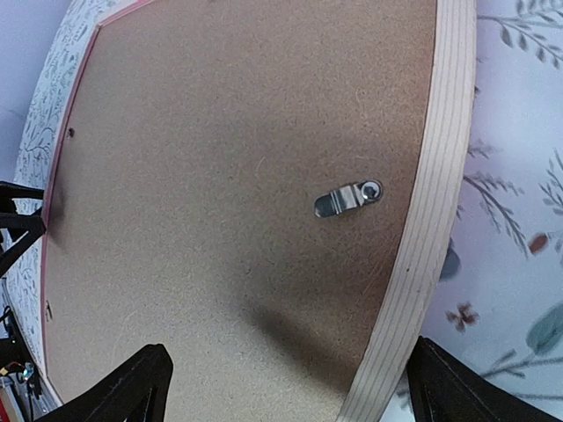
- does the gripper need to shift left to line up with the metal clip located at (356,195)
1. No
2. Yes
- 1
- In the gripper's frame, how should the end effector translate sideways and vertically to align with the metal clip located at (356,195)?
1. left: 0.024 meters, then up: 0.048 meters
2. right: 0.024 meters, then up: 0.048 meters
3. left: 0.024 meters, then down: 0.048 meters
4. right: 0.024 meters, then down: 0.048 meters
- 2
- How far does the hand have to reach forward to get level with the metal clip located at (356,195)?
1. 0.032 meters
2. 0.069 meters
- 1
